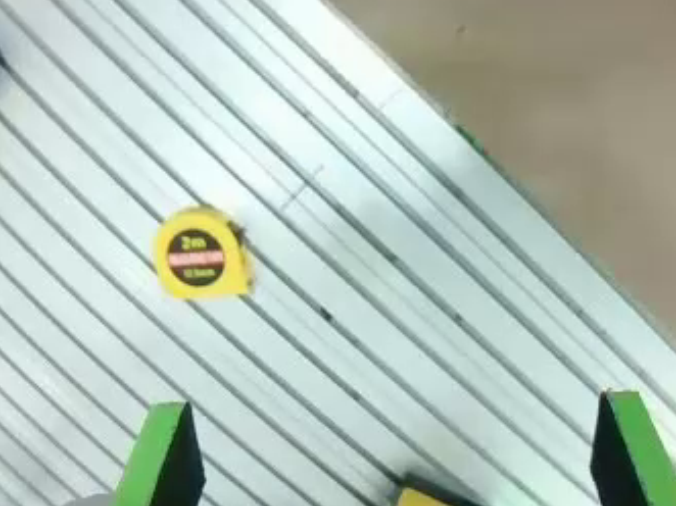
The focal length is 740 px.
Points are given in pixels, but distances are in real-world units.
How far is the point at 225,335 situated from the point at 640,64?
33.2cm

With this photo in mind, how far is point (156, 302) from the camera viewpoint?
0.510 metres

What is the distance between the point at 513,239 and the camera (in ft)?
1.510

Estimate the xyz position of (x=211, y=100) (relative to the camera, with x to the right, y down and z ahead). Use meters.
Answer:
(-0.081, -0.096, 0.460)

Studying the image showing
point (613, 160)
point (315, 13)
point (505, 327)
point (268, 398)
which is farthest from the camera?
point (268, 398)

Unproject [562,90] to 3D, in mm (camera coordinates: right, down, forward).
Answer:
(95, -68, 298)

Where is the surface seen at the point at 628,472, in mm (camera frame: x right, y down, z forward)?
(48, 38, 115)

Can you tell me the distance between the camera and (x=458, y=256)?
46.9 cm

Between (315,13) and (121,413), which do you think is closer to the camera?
(315,13)

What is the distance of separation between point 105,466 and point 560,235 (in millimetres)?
392

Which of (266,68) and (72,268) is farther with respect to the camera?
(72,268)

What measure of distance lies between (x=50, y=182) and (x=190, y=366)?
0.164 meters

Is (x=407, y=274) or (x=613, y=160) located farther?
(x=407, y=274)

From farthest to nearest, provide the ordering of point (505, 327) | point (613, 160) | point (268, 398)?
point (268, 398) → point (505, 327) → point (613, 160)

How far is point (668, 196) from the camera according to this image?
305 millimetres

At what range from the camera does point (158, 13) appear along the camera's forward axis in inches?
17.59

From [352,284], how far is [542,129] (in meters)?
0.210

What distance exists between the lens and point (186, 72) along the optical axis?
1.497ft

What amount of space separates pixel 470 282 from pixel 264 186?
0.481ft

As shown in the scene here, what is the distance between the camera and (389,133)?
451 mm

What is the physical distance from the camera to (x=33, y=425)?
22.16 inches

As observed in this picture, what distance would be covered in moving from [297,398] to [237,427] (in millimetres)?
53

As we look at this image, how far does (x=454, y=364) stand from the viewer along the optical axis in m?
0.492
